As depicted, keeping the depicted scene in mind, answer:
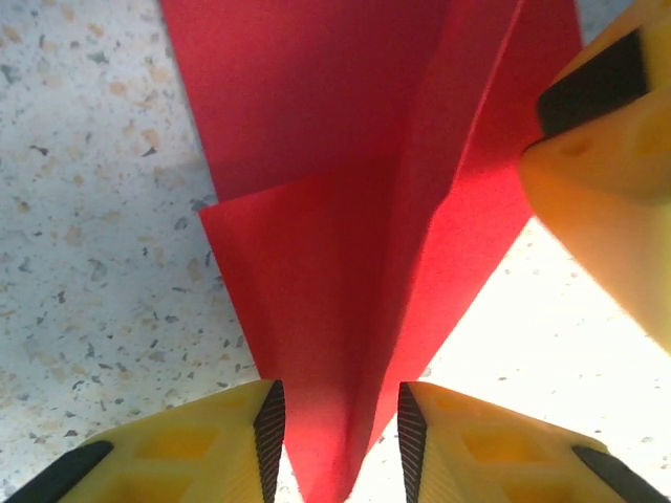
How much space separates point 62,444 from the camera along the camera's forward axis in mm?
98

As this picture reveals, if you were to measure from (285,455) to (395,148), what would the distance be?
0.086 metres

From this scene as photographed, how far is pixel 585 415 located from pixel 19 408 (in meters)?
0.159

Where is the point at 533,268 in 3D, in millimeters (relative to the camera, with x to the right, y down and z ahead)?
(56, 5, 115)

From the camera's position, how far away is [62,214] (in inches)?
3.47

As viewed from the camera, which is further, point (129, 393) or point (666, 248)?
point (129, 393)

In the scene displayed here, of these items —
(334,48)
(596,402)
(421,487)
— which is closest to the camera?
(421,487)

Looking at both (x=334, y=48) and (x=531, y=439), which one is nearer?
(x=531, y=439)

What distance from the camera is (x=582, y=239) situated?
0.224ft

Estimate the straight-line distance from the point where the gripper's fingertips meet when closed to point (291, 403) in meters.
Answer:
0.020

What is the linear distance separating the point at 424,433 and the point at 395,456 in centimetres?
5.8

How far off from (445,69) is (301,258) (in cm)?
5.7

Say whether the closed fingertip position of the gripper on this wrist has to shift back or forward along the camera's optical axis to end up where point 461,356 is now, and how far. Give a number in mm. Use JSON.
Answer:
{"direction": "forward", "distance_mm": 23}

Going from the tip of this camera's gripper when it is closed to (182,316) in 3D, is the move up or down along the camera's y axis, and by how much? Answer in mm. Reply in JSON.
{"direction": "up", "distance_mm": 18}

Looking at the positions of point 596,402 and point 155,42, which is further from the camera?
point 596,402

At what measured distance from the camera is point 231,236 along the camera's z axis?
9.6 cm

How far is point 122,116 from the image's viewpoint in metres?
0.087

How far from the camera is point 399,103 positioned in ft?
0.319

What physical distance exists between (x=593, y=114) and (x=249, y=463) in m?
0.092

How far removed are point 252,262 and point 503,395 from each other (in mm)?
85

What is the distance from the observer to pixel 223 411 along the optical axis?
2.89 inches

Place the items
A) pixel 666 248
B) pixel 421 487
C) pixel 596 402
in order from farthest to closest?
pixel 596 402
pixel 421 487
pixel 666 248

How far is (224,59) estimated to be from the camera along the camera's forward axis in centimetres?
8.8

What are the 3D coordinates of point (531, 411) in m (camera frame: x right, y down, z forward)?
(0.060, 0.049, 0.125)

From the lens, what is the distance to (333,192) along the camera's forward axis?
0.098 metres

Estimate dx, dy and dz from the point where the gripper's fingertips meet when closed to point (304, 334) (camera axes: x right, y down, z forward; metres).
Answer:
(-0.009, -0.013, 0.011)

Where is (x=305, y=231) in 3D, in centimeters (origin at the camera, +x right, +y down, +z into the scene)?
(-0.7, -0.5, 9.9)
